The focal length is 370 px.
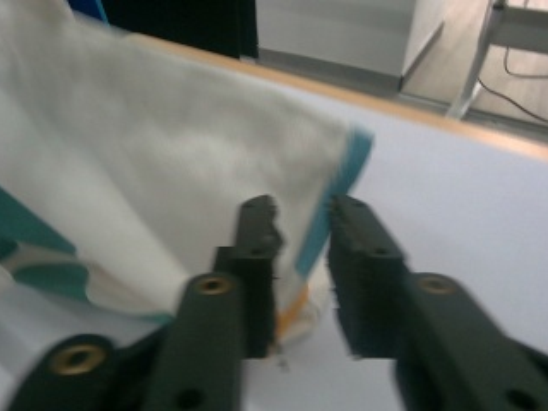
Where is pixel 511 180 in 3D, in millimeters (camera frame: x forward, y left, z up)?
(326, -207, 22)

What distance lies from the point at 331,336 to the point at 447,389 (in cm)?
18.6

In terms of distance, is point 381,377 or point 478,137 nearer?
point 381,377

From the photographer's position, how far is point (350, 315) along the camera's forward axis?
0.270 ft

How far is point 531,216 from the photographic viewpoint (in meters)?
0.296

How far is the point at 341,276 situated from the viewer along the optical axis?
0.286 ft

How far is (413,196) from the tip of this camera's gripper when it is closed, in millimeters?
231

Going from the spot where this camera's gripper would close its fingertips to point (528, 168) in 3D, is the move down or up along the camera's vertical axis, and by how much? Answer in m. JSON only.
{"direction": "up", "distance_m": 0.040}

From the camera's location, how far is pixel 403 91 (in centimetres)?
170.7

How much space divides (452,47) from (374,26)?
716 millimetres

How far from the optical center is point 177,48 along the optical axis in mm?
572

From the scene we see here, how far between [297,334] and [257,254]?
16.1 centimetres

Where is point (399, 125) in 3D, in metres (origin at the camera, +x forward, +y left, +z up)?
(0.390, -0.132, 0.083)

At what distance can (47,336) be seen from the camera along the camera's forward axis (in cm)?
23.6

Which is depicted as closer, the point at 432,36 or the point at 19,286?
the point at 19,286

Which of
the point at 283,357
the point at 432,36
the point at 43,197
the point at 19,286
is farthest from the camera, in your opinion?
the point at 432,36

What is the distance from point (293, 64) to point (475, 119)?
0.873 metres

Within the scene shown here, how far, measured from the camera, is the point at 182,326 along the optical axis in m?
0.061

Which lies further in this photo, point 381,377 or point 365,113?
point 365,113

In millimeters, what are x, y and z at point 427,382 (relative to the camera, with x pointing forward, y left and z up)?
(62, -26, -30)

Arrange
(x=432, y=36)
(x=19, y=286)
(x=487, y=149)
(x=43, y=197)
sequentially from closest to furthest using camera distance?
(x=43, y=197) → (x=19, y=286) → (x=487, y=149) → (x=432, y=36)

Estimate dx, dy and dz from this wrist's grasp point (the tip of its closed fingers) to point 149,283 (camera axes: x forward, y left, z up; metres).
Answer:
(0.076, 0.071, -0.033)

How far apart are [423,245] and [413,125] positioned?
0.532 feet

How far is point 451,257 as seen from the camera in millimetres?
269

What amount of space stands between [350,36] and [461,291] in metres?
1.805

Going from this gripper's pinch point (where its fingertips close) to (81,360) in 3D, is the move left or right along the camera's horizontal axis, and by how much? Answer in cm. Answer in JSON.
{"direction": "left", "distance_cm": 3.7}

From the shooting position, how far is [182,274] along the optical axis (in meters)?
0.190
